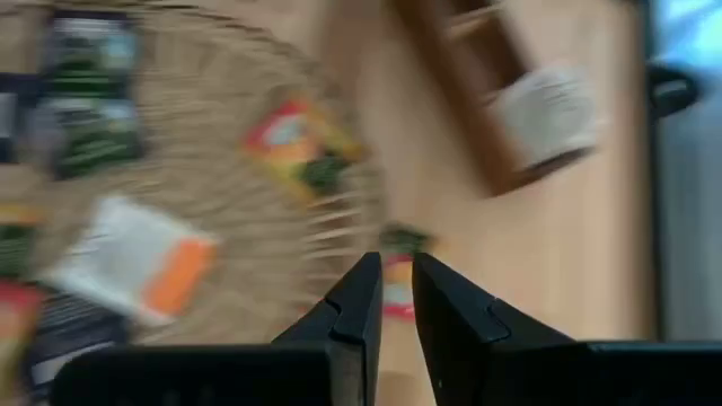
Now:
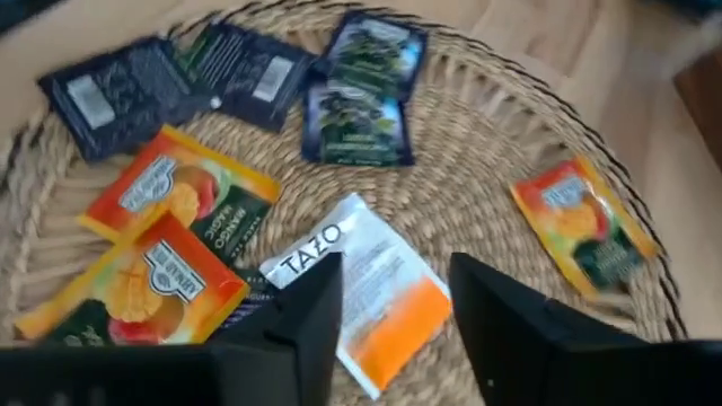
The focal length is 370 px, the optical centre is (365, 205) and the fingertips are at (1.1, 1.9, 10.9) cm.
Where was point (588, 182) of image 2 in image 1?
[306, 115]
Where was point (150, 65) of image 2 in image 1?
out of view
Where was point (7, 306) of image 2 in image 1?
out of view
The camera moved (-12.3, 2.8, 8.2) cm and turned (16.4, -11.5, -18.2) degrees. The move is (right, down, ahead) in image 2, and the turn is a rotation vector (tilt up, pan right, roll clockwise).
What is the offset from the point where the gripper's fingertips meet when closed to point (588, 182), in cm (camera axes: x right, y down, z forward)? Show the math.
Match in image 1: (306, 115)
Lens distortion: small
With the camera's turn undone = (306, 115) rotated by (-16.4, 11.5, 18.2) degrees = (394, 220)
Parallax in x = 394 - 588 = -194 px
Pixels from centre = 394 - 365 = 29 px
Depth = (focal length × move right - pixels from centre × move ahead) / parallax = (370 × (-12.3) - 29 × 8.2) / (-194) = (-4551 - 237.8) / (-194) = -4788.8 / (-194) = 24.7 cm
Right of the camera = (x - centre x) × depth / focal length = (588 - 365) × 24.7 / 370 = 14.9 cm
Down from the camera = (y - centre y) × depth / focal length = (182 - 205) × 24.7 / 370 = -1.5 cm
From the fingertips = (right, down, depth) - fingertips = (14.9, -1.5, 24.7) - (1.1, 1.9, 10.9) = (13.8, -3.4, 13.8) cm
Is that point where the fingertips would close? no
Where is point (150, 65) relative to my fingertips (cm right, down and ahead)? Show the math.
Match in image 1: out of view, so can't triangulate
Depth ≈ 22.0 cm
Right of the camera ≈ -13.0 cm
Down from the camera ≈ -8.4 cm
From the fingertips = (right, down, depth) - fingertips = (-13.0, -8.4, 22.0) - (1.1, 1.9, 10.9) = (-14.1, -10.3, 11.1) cm
Is that point where the fingertips would close? no
